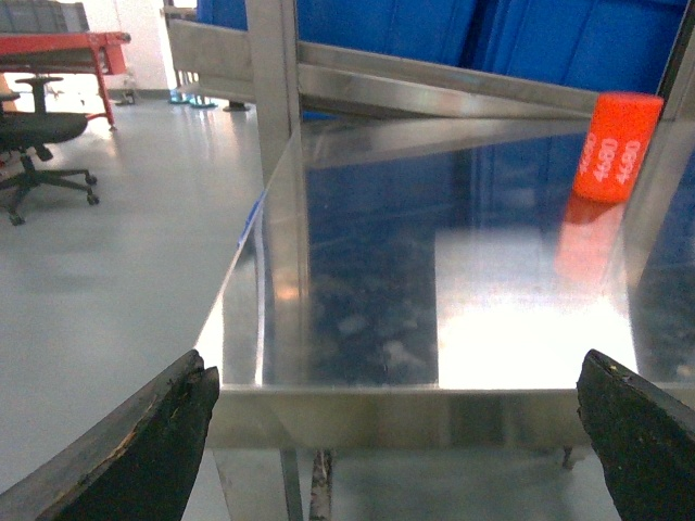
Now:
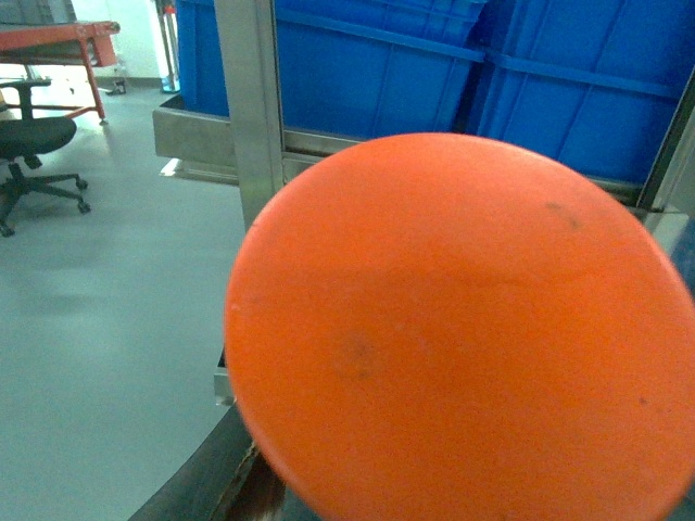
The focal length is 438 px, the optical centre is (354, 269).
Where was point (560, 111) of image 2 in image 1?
[567, 27]
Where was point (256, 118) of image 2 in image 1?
[273, 19]
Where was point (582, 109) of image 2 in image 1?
[589, 24]
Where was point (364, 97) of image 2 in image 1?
[375, 20]
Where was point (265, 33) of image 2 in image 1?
out of view
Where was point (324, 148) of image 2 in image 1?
[337, 61]
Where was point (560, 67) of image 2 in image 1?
out of view
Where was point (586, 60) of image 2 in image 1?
out of view
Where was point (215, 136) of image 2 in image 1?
[231, 47]
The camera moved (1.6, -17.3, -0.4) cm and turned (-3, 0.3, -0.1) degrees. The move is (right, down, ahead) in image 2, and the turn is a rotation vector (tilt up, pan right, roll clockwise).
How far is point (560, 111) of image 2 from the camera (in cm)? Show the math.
In image 1: (567, 27)
Lens distortion: small
Corrected for the turn = (567, 27) rotated by (3, -0.3, 0.1) degrees = (571, -3)
Shift in y = -3 - 111 = -114 px
Pixels from centre = -3 - 269 = -272 px
Depth = (focal length * move down - pixels from centre * move ahead) / shift = (438 * (-17.3) - (-272) * (-0.4)) / (-114) = (-7577.4 - 108.8) / (-114) = -7686.2 / (-114) = 67.4 cm
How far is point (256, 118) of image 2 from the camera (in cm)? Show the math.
In image 1: (273, 19)
Lens distortion: small
Corrected for the turn = (273, 19) rotated by (3, -0.3, 0.1) degrees = (268, -13)
Shift in y = -13 - 118 = -131 px
Pixels from centre = -13 - 269 = -282 px
Depth = (focal length * move down - pixels from centre * move ahead) / shift = (438 * (-17.3) - (-282) * (-0.4)) / (-131) = (-7577.4 - 112.8) / (-131) = -7690.2 / (-131) = 58.7 cm
